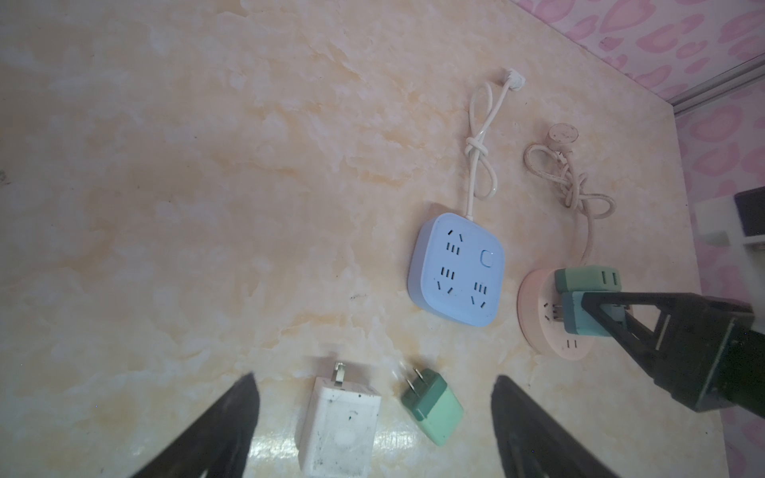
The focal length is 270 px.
From this photo, how wide is the green charger at pixel x=434, y=405? A rough figure will do. 0.04 m.
Which object lies further away from the lens, the green charger at pixel x=434, y=405 or the pink round socket? The pink round socket.
Where along the depth axis is the white charger at pixel x=339, y=422, counting from the camera? A rough figure will do. 0.21 m.
